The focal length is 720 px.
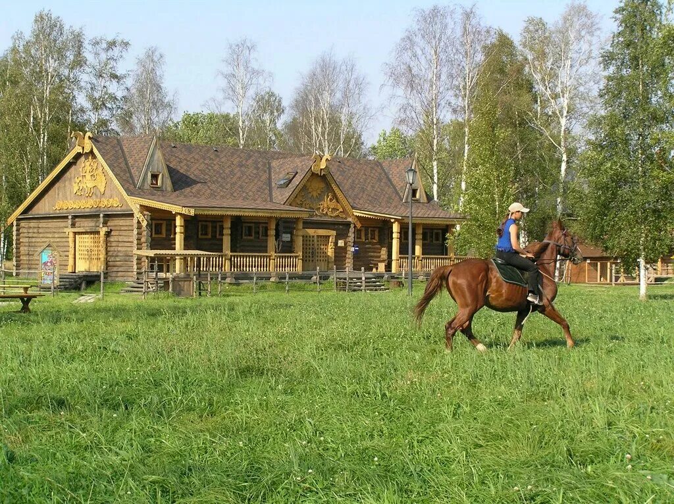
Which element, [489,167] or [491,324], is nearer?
[491,324]

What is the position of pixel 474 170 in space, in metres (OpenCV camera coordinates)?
(6.52, -3.89, 34.41)

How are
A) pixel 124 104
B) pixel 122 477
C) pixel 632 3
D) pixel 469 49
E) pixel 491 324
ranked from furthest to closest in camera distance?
pixel 124 104, pixel 469 49, pixel 632 3, pixel 491 324, pixel 122 477

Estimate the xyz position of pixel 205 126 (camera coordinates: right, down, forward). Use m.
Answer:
(-11.94, -11.35, 65.50)

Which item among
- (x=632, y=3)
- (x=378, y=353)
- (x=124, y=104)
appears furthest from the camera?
(x=124, y=104)

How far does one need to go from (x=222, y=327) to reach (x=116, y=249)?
20.2 meters

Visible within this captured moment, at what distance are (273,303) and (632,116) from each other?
53.8ft

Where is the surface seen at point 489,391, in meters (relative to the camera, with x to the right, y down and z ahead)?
(1.67, 1.52, 7.92)

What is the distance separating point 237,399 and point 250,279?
23494 mm

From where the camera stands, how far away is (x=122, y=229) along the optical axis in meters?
32.5

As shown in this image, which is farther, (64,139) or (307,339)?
(64,139)

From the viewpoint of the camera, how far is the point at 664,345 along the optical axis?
1105cm

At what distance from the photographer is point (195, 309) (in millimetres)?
18812

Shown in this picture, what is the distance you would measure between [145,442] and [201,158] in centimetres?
3171

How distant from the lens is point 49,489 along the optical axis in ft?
17.9

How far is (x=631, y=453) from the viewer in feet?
18.9

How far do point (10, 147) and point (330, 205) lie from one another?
20.5m

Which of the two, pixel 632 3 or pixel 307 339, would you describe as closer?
pixel 307 339

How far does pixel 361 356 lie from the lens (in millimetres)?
10578

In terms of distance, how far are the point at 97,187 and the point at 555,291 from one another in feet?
85.8

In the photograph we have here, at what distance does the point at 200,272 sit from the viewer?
92.4ft

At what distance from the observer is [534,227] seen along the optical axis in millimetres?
46812

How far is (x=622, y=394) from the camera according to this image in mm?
7578
